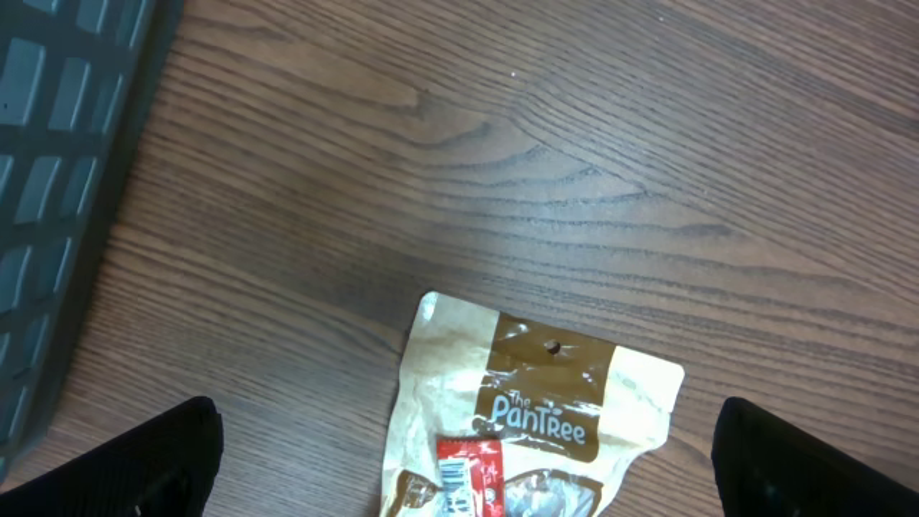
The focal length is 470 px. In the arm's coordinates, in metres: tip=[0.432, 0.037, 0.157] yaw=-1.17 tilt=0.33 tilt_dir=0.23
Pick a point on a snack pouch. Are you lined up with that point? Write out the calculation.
Snack pouch: at (514, 382)
Going straight down, the gripper lands at: (441, 283)
Offset right in the image ≈ 0.039 m
Offset up in the image ≈ -0.051 m
Image right, in the arm's axes = (cos(yaw), sin(yaw)) = (cos(-1.17), sin(-1.17)) = (0.390, -0.921)
Image up, in the arm's axes = (-sin(yaw), cos(yaw)) = (0.921, 0.390)
Move = offset right · image right + offset up · image up = 0.039 · (0.390, -0.921) + (-0.051) · (0.921, 0.390) = (-0.032, -0.056) m
New position = tip + move = (0.432, 0.037) + (-0.032, -0.056) = (0.400, -0.019) m
Distance to move = √((-0.032)² + (-0.056)²) = 0.064 m
Lined up (within 0.02 m)? 0.064 ≥ 0.02, so no
